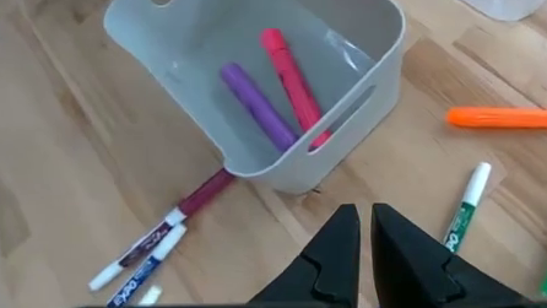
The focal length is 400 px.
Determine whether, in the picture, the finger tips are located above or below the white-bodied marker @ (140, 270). above
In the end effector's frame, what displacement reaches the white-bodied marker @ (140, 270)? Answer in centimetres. 15.3 centimetres left, 13.2 centimetres down, 15.0 centimetres forward
